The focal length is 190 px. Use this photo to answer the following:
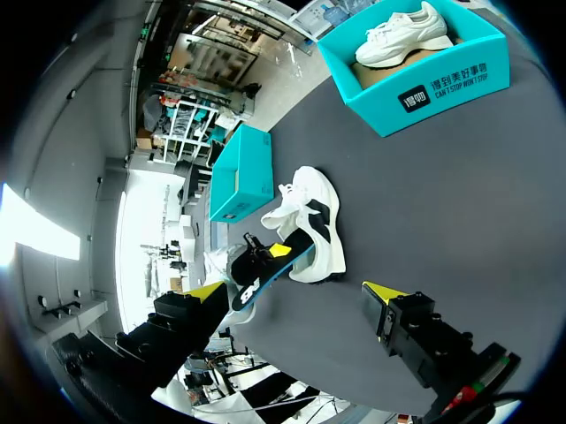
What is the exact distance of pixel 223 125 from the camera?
3.155 meters

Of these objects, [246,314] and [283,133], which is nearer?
[246,314]

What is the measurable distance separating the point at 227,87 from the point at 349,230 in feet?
12.506

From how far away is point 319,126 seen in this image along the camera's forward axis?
50.1 centimetres

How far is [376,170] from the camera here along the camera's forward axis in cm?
35.8

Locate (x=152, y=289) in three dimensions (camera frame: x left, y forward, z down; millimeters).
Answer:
(1852, 1756, 932)

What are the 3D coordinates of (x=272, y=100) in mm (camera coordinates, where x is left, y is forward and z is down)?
(346, 2456, -1823)

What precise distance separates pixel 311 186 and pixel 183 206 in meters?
4.314

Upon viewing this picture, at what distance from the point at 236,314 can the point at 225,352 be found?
218.6cm

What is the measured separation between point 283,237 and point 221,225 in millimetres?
842

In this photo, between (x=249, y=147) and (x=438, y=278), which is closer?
(x=438, y=278)

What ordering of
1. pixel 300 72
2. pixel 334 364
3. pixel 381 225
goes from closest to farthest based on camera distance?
pixel 381 225 → pixel 334 364 → pixel 300 72

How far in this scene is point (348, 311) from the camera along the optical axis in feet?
1.231

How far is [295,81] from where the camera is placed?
2.029 metres

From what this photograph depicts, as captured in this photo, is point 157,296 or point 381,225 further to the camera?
point 157,296

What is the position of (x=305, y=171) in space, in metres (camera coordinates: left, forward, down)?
(-0.026, 0.458, -0.116)

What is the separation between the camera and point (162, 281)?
3.188 metres

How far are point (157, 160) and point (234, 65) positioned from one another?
3.320 metres

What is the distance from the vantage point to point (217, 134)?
11.476ft

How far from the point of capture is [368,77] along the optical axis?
1.178 feet

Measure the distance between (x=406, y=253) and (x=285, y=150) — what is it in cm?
51.0

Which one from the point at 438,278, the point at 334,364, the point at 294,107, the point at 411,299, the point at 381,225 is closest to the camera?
the point at 411,299

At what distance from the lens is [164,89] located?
1926 millimetres
